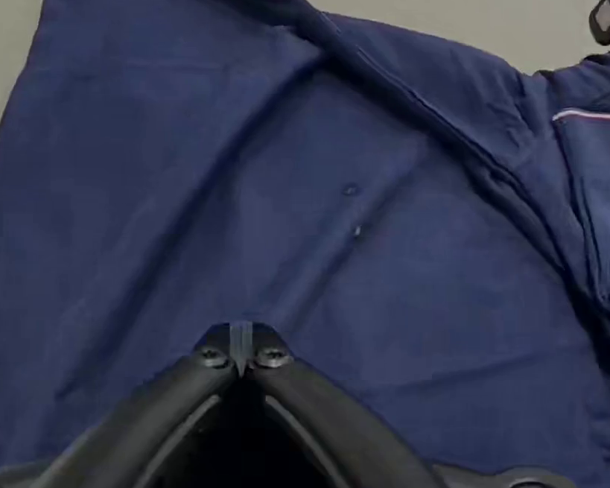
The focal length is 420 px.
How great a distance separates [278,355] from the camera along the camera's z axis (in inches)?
3.77

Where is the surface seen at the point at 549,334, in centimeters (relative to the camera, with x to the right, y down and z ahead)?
(14.8, 6.2, 23.4)

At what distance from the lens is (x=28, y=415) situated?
15.8 centimetres

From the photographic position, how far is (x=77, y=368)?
17.2cm

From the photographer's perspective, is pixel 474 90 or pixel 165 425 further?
pixel 474 90

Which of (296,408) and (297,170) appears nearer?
(296,408)

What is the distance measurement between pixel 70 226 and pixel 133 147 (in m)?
0.059

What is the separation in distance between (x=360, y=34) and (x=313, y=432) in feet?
0.925

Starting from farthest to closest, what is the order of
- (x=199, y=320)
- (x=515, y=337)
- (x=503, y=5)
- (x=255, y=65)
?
(x=503, y=5) → (x=255, y=65) → (x=515, y=337) → (x=199, y=320)

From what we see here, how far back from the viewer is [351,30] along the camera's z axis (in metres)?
0.283

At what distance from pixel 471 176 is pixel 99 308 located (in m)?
0.236

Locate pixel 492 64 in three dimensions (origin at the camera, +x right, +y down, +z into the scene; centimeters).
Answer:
(15.2, -13.1, 29.3)

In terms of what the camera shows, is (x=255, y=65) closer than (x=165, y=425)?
No

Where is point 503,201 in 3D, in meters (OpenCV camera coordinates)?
(0.130, -0.022, 0.261)

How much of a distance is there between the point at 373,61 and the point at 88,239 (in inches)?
8.50

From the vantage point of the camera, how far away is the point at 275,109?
0.256 meters

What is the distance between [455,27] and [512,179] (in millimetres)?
191

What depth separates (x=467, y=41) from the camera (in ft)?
1.161

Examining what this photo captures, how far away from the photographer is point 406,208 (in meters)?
0.250

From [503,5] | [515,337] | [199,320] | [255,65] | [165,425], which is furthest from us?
[503,5]

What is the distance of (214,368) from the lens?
0.294 feet

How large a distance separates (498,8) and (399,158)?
29.9cm

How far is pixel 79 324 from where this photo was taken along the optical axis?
7.02 inches
